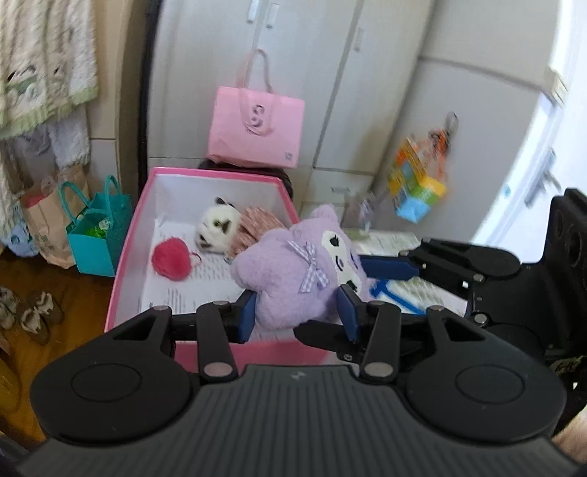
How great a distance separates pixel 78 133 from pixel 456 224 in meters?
1.469

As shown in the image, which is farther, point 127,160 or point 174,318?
point 127,160

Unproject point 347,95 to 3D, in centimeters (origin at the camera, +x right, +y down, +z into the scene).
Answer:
(20.8, -53.9, 102.3)

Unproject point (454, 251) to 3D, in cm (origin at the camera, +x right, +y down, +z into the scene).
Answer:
(11.9, 1.8, 18.2)

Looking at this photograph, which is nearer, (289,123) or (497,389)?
(497,389)

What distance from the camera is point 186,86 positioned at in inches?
32.46

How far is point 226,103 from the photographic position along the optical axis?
2.765 ft

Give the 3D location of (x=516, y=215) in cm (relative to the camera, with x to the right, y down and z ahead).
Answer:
(75.3, -3.7, 71.9)

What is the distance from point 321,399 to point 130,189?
1.377 m

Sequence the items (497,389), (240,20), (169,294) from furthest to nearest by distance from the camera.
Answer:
(240,20)
(169,294)
(497,389)

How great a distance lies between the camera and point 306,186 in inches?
49.34

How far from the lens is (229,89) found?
2.744 feet

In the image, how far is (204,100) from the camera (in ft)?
2.886

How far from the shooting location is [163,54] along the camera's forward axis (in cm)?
72.4

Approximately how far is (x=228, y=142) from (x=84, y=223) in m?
0.620

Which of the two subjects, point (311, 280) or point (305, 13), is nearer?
point (311, 280)

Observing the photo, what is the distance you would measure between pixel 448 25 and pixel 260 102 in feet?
2.917

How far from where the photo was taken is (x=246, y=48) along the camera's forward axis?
31.64 inches

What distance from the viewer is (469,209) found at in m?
0.779

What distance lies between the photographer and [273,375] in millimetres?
57

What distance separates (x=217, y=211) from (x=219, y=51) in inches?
28.28

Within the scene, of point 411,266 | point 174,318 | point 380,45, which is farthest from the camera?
point 380,45

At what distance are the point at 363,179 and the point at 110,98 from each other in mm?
1221
